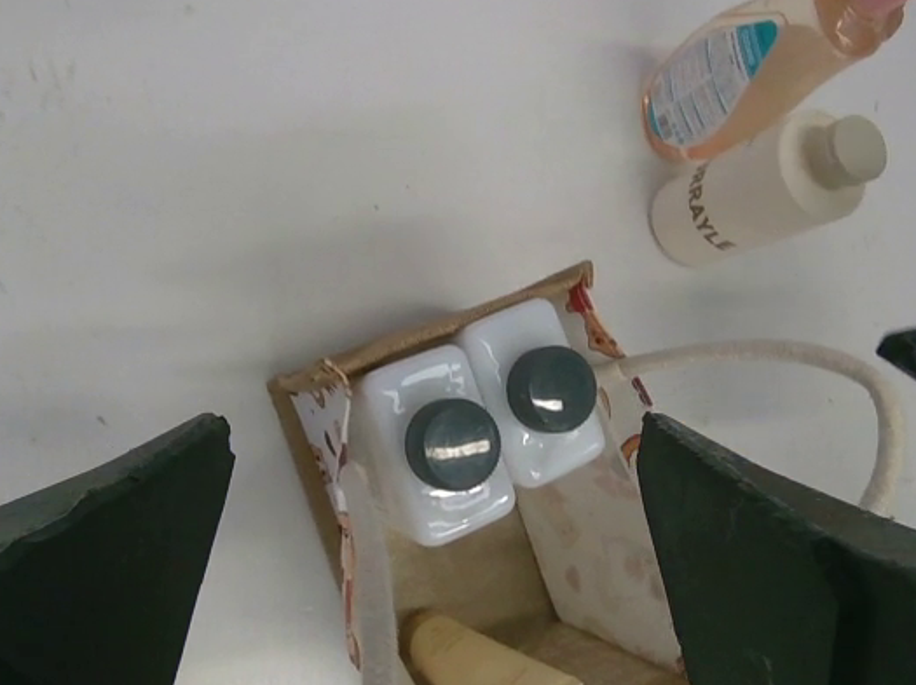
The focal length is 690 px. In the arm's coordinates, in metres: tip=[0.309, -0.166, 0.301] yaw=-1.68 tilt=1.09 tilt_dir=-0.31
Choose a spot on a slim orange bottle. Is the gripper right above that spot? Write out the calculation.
Slim orange bottle: at (761, 56)
Going straight down, the gripper lands at: (276, 449)
Error right in the picture ≈ 0.266 m
Error up in the picture ≈ 0.238 m
Picture right, in the arm's axes = (cos(yaw), sin(yaw)) = (cos(-1.68), sin(-1.68)) = (-0.109, -0.994)
Picture up, in the arm's axes = (-sin(yaw), cos(yaw)) = (0.994, -0.109)
Move = error right · picture right + error up · picture up = 0.266 · (-0.109, -0.994) + 0.238 · (0.994, -0.109) = (0.208, -0.290) m
Target = tip + move = (0.309, -0.166) + (0.208, -0.290) = (0.517, -0.456) m
Distance to move = √(0.208² + (-0.290)²) = 0.357 m
Lined up (within 0.02 m)? 0.357 ≥ 0.02, so no
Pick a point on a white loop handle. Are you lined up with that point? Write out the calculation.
White loop handle: at (878, 497)
Going straight down, the gripper lands at: (276, 449)
Error right in the picture ≈ 0.190 m
Error up in the picture ≈ -0.021 m
Picture right, in the arm's axes = (cos(yaw), sin(yaw)) = (cos(-1.68), sin(-1.68)) = (-0.109, -0.994)
Picture up, in the arm's axes = (-sin(yaw), cos(yaw)) = (0.994, -0.109)
Move = error right · picture right + error up · picture up = 0.190 · (-0.109, -0.994) + (-0.021) · (0.994, -0.109) = (-0.042, -0.187) m
Target = tip + move = (0.309, -0.166) + (-0.042, -0.187) = (0.267, -0.353) m
Distance to move = √((-0.042)² + (-0.187)²) = 0.192 m
Lined up (within 0.02 m)? 0.192 ≥ 0.02, so no
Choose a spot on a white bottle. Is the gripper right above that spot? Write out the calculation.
White bottle: at (786, 183)
Going straight down, the gripper lands at: (276, 449)
Error right in the picture ≈ 0.268 m
Error up in the picture ≈ 0.152 m
Picture right, in the arm's axes = (cos(yaw), sin(yaw)) = (cos(-1.68), sin(-1.68)) = (-0.109, -0.994)
Picture up, in the arm's axes = (-sin(yaw), cos(yaw)) = (0.994, -0.109)
Move = error right · picture right + error up · picture up = 0.268 · (-0.109, -0.994) + 0.152 · (0.994, -0.109) = (0.122, -0.283) m
Target = tip + move = (0.309, -0.166) + (0.122, -0.283) = (0.431, -0.449) m
Distance to move = √(0.122² + (-0.283)²) = 0.308 m
Lined up (within 0.02 m)? 0.308 ≥ 0.02, so no
